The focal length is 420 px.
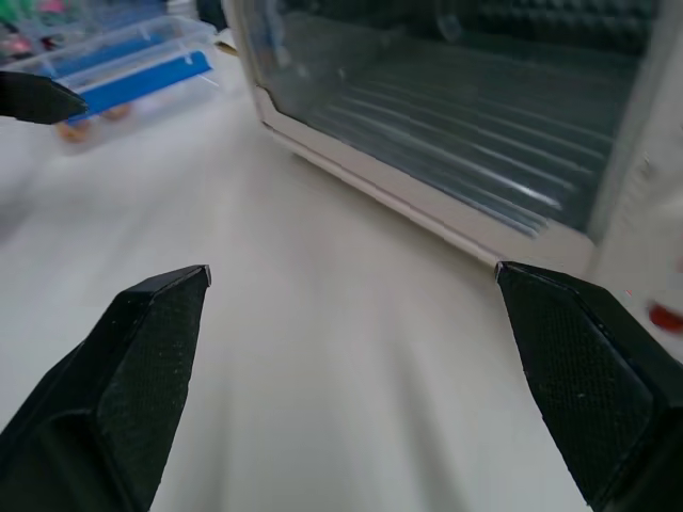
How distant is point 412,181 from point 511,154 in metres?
0.07

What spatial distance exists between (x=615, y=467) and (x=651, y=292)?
0.10 metres

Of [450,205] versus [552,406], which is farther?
[450,205]

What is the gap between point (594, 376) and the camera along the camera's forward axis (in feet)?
0.22

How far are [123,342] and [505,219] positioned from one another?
0.17m

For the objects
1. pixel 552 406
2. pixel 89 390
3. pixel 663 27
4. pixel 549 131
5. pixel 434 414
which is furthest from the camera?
pixel 549 131

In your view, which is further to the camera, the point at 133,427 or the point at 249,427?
the point at 249,427

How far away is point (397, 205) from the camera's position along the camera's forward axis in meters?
0.24

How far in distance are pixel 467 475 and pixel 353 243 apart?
15.6 cm

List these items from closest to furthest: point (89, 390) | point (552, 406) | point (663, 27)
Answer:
point (89, 390), point (552, 406), point (663, 27)

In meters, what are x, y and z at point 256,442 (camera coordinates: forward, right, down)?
(0.185, -0.035, 0.083)

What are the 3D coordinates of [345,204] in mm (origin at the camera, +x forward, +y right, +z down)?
(315, 7, -38)

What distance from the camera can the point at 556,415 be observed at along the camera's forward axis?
76mm

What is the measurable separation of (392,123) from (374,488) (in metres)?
0.24

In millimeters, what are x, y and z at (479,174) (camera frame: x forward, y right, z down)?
(242, 83, -46)

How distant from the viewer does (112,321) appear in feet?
0.23

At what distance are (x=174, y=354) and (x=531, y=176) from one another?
0.717ft

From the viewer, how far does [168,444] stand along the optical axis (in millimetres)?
76

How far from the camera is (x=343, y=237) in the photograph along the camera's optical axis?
0.29 metres

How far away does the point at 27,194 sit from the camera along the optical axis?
0.40 meters

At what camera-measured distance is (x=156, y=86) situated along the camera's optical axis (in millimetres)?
410

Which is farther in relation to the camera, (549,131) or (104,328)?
(549,131)

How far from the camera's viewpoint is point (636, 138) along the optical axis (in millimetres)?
125
